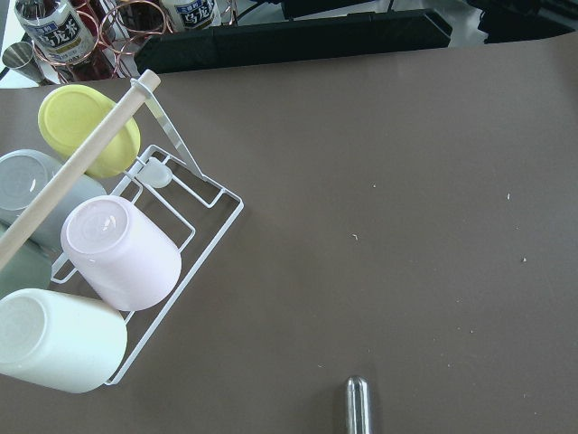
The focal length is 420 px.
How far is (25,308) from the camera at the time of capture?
11.22 inches

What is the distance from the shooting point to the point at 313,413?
0.405m

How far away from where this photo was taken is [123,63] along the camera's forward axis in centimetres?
60.1

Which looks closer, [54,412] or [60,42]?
[54,412]

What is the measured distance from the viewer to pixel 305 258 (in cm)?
45.3

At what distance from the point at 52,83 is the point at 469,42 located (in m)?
0.615

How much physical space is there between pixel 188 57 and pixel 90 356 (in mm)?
366

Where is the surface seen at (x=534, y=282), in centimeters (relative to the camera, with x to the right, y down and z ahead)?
(25.4, 6.6, 43.6)

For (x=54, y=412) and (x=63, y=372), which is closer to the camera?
(x=63, y=372)

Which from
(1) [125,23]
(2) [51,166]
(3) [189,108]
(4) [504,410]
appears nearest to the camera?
(2) [51,166]

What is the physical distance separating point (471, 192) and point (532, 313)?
140mm

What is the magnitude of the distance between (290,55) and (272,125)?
0.096 m

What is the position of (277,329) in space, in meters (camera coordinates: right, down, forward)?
(-0.012, 0.113, 0.431)

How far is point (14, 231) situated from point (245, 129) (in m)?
0.279

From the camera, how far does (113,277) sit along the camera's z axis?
12.23 inches

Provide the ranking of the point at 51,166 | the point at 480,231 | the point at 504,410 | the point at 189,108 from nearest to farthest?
1. the point at 51,166
2. the point at 504,410
3. the point at 480,231
4. the point at 189,108

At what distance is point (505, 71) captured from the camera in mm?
516

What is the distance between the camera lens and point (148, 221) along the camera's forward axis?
330 mm

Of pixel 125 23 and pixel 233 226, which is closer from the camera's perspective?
pixel 233 226

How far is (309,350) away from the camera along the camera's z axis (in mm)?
423

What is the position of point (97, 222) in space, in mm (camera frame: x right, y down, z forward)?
(-138, 2, 304)

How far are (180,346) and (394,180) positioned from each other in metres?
0.293

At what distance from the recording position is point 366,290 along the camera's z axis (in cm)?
44.0
